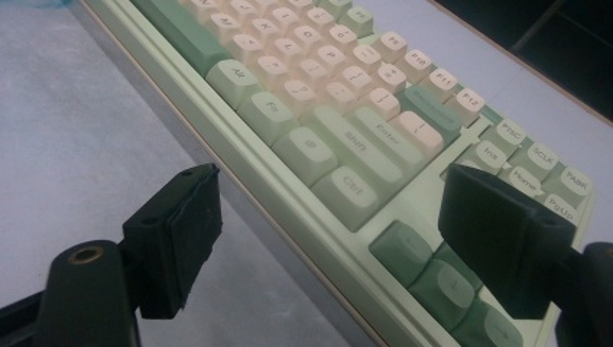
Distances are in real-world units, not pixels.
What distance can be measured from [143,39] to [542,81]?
397 millimetres

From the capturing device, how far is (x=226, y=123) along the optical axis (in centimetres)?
12.9

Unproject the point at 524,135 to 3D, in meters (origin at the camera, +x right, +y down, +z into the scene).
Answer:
(0.115, -0.020, 0.164)

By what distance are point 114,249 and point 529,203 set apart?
91 mm

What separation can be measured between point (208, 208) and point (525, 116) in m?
0.301

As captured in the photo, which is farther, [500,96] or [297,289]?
[500,96]

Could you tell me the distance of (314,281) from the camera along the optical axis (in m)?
0.121

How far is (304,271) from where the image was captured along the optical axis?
122 millimetres

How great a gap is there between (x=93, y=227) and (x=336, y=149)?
0.305ft

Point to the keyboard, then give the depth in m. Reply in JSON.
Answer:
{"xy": [340, 122], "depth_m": 0.136}

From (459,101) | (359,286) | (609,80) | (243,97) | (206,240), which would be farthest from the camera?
(609,80)

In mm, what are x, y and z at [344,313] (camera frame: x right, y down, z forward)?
(15, 52, 117)

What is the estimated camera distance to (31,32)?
0.150 metres

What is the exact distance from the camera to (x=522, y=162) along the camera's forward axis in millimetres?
159

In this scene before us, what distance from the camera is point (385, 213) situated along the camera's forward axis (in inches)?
4.87

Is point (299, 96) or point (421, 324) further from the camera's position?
point (299, 96)

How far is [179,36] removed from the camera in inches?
5.65

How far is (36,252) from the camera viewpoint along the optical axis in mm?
97
